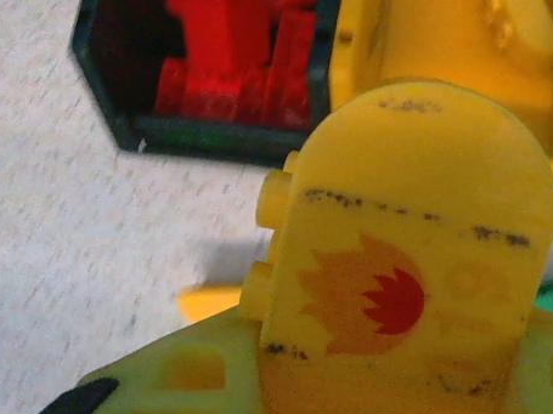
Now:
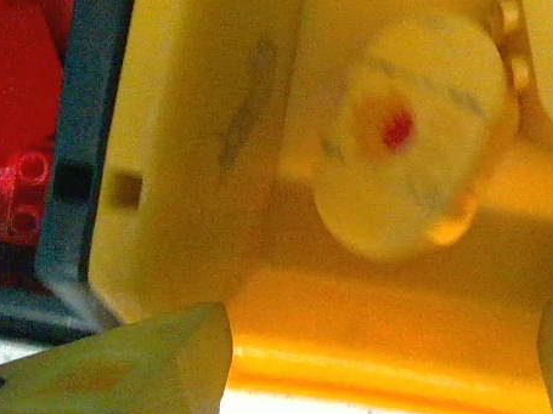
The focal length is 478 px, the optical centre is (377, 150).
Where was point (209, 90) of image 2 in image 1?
[369, 9]
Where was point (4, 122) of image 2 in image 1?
[245, 51]
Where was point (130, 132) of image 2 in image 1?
[347, 15]
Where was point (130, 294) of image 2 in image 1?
[347, 79]
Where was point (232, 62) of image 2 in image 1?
[374, 4]
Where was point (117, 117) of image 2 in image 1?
[342, 10]
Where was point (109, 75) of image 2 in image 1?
out of view
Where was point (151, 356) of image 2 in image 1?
on the gripper
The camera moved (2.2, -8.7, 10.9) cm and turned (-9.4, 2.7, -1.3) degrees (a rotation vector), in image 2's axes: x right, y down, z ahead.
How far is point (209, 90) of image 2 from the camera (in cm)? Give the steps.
Match in image 1: (369, 9)
Lens distortion: small
With the camera's turn undone = (369, 9) rotated by (9.4, -2.7, 1.3) degrees = (349, -82)
Shift in y = -82 - 90 = -172 px
Pixels from centre = -82 - 150 = -232 px
Depth = (focal length · move down - pixels from centre · move ahead) / shift = (478 · (-8.7) - (-232) · 10.9) / (-172) = (-4158.6 - (-2528.8)) / (-172) = -1629.8 / (-172) = 9.5 cm
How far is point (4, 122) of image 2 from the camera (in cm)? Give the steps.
Match in image 1: (245, 51)
Lens distortion: too large to triangulate
Depth by eye ≈ 12.8 cm
